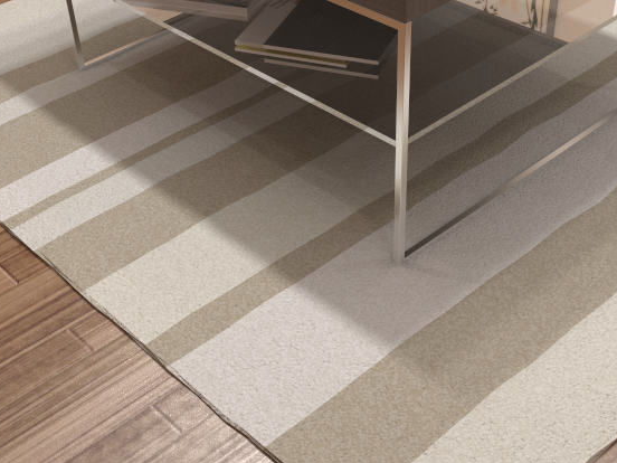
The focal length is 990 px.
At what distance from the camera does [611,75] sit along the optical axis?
93.7 inches

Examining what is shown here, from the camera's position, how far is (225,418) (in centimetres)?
159

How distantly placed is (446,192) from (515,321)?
0.39m

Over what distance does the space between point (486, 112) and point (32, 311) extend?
111 cm

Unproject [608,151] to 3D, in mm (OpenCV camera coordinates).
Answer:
(637, -170, 2135)

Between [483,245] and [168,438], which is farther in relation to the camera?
[483,245]

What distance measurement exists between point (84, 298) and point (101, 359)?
0.56 ft

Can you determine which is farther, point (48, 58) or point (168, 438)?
point (48, 58)

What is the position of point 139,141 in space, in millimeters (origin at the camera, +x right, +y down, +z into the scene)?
(-385, -204, 2239)

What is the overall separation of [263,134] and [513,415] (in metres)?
0.94

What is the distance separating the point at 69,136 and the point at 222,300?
2.28 feet

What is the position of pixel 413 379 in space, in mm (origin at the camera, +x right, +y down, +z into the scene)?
(172, 244, 1638)

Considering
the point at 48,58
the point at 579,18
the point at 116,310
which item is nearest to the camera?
the point at 116,310

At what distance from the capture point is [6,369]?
1.70 meters

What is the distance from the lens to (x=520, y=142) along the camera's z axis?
2.17 m

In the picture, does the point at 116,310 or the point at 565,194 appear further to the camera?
the point at 565,194

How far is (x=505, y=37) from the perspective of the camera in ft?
6.56

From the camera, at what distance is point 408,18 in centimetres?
156

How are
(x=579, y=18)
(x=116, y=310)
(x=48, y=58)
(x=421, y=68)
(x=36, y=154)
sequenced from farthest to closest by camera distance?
(x=48, y=58)
(x=36, y=154)
(x=579, y=18)
(x=421, y=68)
(x=116, y=310)

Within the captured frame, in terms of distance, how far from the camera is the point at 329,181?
2089 mm

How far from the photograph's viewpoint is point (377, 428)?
1.56 meters

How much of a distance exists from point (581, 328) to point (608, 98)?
771 millimetres

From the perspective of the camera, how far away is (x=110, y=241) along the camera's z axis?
1.95 meters
